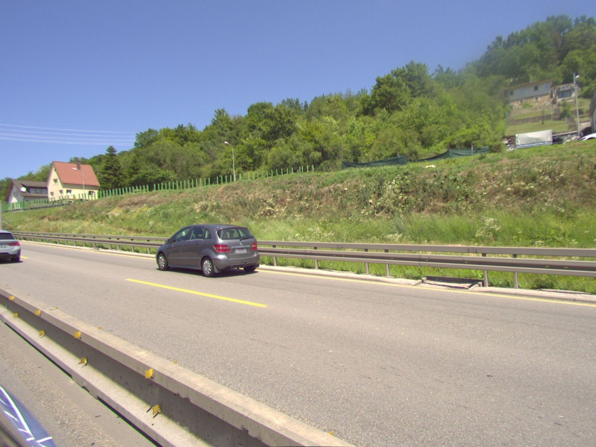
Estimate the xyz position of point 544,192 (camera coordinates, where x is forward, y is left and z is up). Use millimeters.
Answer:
(21012, -14240, 1715)

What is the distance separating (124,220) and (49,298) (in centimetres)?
3662

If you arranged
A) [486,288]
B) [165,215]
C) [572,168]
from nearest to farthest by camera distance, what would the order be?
[486,288] → [572,168] → [165,215]

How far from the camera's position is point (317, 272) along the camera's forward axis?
11.6m

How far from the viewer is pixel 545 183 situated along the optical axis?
21.5m

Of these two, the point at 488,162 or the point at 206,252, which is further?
the point at 488,162

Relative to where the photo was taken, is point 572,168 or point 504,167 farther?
point 504,167

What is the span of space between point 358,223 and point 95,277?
16.6 meters

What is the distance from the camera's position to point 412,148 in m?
48.6

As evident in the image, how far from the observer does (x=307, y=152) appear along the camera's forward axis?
2010 inches

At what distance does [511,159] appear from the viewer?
83.9 ft

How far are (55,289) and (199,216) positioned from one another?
2745 centimetres

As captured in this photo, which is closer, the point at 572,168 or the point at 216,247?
the point at 216,247

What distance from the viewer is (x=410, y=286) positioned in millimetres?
8929

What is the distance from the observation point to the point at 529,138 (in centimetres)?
3051

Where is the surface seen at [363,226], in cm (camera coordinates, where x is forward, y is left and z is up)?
(2280, -405, -18)

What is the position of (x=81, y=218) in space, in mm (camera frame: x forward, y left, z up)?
(50257, 28769, 614)

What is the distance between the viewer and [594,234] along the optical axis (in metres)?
16.2

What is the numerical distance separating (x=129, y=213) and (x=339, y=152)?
29.6m

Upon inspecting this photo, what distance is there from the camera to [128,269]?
14315mm

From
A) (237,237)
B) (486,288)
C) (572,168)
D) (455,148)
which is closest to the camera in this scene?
(486,288)

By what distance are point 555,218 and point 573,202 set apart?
1.65 meters

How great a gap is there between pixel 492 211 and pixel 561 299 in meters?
15.6
